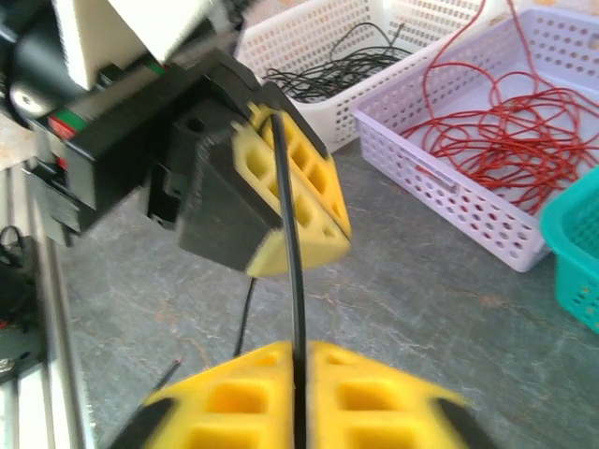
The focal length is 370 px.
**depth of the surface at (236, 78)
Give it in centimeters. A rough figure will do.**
13 cm.

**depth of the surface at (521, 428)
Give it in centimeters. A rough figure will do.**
27 cm.

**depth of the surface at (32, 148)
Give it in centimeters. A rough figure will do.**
62 cm.

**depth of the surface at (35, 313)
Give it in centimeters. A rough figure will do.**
40 cm.

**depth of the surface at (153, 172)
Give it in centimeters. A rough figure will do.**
13 cm.

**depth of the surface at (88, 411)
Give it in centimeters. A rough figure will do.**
33 cm.

